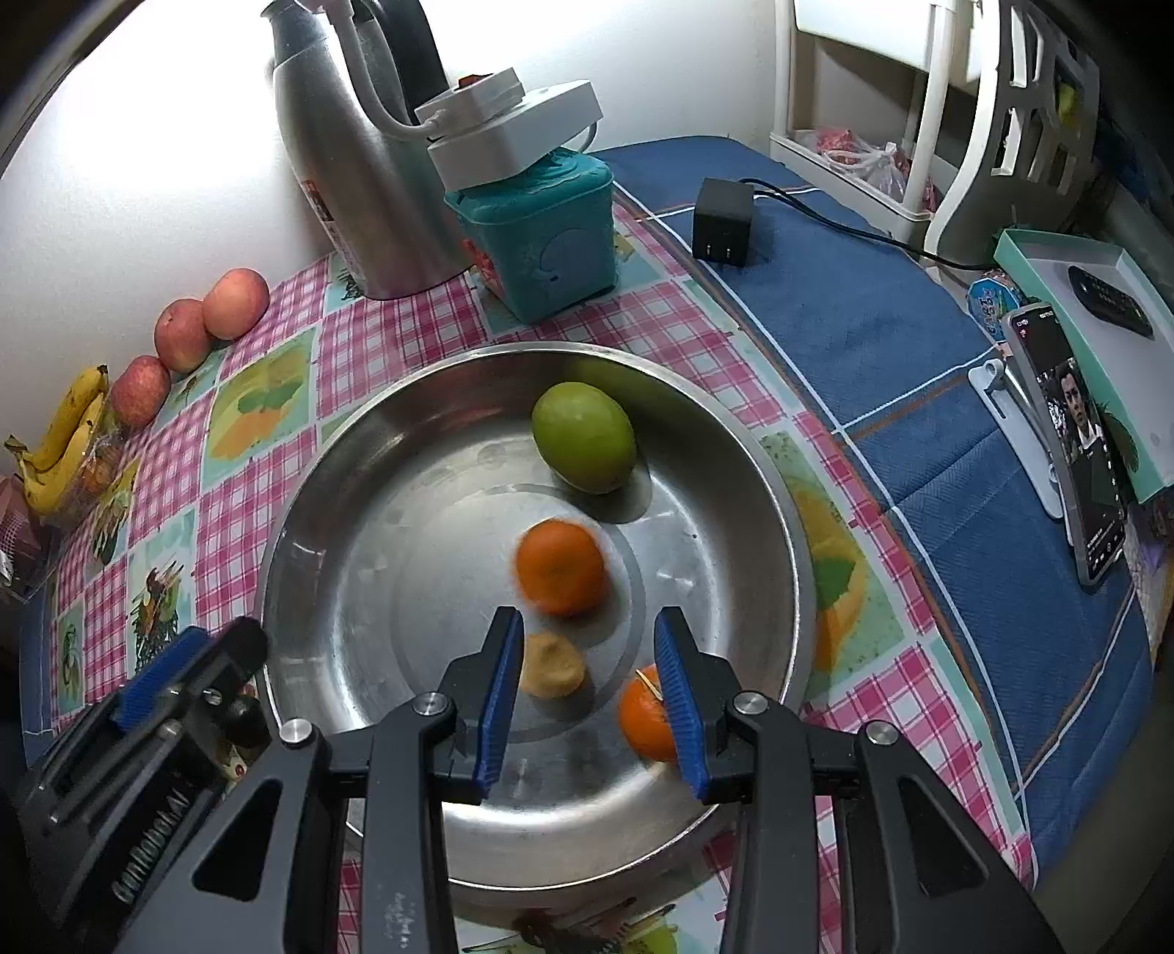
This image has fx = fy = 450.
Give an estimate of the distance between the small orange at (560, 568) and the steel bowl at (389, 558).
0.094 m or so.
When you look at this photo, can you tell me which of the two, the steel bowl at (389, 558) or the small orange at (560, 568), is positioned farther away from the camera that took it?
The farther one is the steel bowl.
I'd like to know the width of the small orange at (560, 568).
Approximately 0.032 m.
